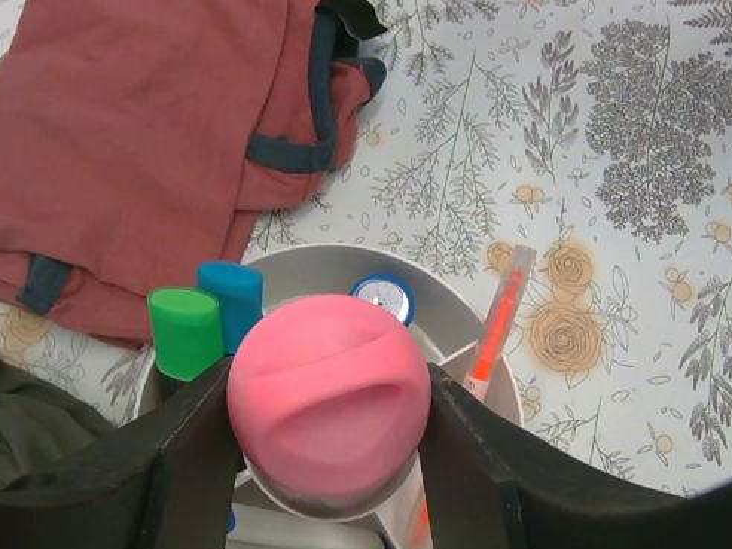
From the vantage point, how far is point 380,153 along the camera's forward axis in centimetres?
35.8

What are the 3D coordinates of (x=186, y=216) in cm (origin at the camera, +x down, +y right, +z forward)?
(-3.2, -9.9, 31.7)

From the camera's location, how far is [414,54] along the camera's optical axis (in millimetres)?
381

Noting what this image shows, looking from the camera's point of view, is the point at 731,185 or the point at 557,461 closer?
the point at 557,461

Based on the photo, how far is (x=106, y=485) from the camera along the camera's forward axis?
0.068 m

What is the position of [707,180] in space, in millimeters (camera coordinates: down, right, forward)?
(-57, 209, 371)

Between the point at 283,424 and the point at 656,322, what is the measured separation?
0.954 ft

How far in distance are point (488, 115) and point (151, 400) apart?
0.265 meters

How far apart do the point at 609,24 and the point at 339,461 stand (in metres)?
0.384

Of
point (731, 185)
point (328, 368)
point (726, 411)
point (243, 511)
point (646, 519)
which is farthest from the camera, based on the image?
point (731, 185)

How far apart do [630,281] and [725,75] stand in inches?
6.39

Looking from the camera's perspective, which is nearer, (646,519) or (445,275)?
(646,519)

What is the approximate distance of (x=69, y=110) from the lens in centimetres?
31.1

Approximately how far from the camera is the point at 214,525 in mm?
109

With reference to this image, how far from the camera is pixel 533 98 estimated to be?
37.8 centimetres

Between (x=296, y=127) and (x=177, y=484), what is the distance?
0.280m

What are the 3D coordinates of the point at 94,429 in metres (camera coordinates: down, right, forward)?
(0.077, -0.136, 0.281)

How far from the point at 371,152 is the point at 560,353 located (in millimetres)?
161

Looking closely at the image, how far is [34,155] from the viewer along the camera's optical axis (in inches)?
11.98

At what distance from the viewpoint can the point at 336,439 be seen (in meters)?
0.117

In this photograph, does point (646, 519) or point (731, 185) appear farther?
point (731, 185)

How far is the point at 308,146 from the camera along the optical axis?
318 mm

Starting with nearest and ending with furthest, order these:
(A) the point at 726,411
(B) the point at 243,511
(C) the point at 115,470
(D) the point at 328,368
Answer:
(C) the point at 115,470, (D) the point at 328,368, (B) the point at 243,511, (A) the point at 726,411
